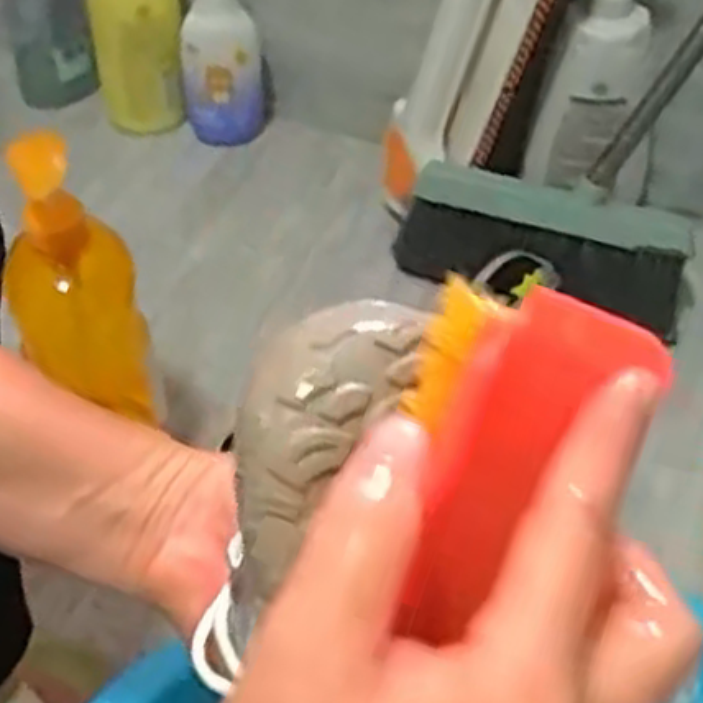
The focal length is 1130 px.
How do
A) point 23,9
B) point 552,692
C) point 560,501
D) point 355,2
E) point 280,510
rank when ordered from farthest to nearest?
point 23,9, point 355,2, point 280,510, point 560,501, point 552,692

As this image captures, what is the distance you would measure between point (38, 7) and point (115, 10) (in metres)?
0.111

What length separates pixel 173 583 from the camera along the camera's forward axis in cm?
39.6

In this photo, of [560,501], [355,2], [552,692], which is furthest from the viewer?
[355,2]

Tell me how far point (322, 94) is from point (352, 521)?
36.21 inches

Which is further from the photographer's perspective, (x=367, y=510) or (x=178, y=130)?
(x=178, y=130)

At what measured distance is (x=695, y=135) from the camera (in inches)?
39.77

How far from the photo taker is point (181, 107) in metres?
1.133

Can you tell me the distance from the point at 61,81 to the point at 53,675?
652 mm

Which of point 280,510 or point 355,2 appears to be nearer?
point 280,510

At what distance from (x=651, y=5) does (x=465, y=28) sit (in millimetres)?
154

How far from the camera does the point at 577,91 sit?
925 mm

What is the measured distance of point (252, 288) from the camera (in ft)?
3.329

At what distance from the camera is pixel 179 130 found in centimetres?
112.8

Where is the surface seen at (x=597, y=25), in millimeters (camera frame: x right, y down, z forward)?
(192, -255, 883)

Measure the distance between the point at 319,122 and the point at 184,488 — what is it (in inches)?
31.25

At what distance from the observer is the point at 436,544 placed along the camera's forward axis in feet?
0.874

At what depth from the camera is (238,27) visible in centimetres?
103.6

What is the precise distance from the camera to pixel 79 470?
0.398 meters

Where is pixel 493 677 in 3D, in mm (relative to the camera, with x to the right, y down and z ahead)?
(28, 65, 224)

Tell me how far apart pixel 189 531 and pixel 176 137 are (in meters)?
0.783

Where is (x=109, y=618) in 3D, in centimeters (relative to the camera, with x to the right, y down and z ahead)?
(-16.8, 18.5, 77.8)

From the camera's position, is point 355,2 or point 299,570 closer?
point 299,570
